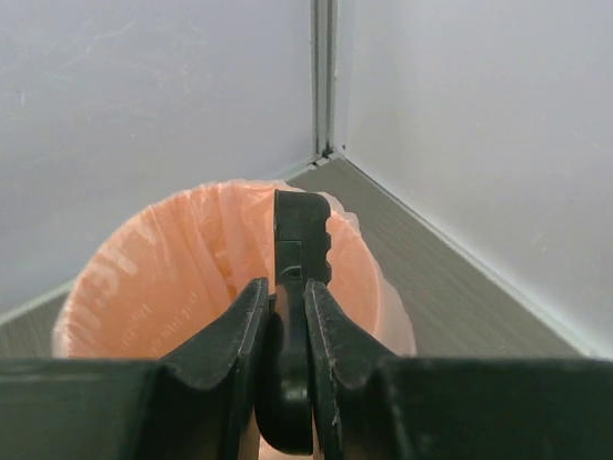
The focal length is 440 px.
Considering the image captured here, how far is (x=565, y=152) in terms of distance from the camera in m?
0.477

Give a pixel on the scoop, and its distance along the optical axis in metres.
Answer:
(301,238), 0.191 metres

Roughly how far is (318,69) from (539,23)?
36.4 centimetres

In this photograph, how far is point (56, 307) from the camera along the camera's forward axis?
1.978 ft

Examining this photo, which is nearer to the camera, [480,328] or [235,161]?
[480,328]

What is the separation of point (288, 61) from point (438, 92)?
24.7cm

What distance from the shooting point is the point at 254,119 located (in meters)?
0.725

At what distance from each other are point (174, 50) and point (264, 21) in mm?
140

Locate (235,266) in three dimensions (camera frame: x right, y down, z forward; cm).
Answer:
(-7.1, 3.6, 43.8)

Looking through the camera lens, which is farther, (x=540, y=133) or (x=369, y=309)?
(x=540, y=133)

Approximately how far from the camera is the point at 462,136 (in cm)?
58.1

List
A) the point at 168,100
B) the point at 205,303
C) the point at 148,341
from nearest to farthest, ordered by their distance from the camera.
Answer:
the point at 148,341
the point at 205,303
the point at 168,100

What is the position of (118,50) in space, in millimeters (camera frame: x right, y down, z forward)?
(-233, -222, 532)

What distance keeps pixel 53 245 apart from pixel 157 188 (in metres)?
0.175

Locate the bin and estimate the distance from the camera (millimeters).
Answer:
(166,278), 387 millimeters

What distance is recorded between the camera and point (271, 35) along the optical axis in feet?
2.122

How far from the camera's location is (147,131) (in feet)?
2.037

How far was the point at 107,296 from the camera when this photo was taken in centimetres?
34.3

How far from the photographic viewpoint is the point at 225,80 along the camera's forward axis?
648mm
